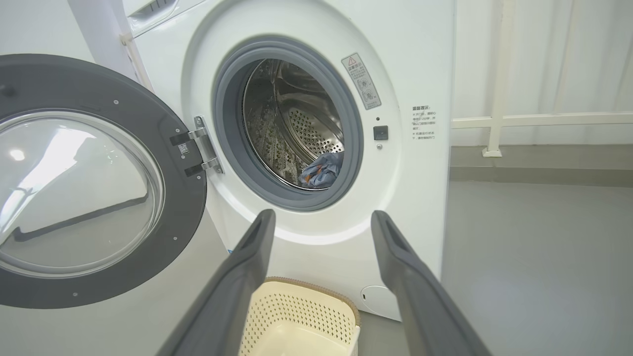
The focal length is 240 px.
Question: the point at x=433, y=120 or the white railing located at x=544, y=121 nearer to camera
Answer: The point at x=433, y=120 sits closer.

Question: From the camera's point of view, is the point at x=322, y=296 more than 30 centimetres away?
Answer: Yes.

